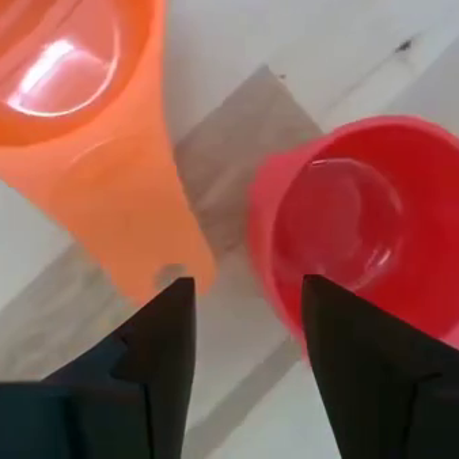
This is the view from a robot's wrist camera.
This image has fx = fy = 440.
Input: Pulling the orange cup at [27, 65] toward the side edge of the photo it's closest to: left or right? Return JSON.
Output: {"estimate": "left"}
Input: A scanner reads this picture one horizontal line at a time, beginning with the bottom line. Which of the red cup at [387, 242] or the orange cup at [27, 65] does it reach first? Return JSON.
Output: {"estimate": "the red cup"}
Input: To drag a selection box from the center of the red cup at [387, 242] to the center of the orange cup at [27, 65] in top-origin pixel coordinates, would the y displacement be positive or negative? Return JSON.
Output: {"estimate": "negative"}
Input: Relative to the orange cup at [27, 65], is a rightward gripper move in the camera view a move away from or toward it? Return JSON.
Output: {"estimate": "away from"}
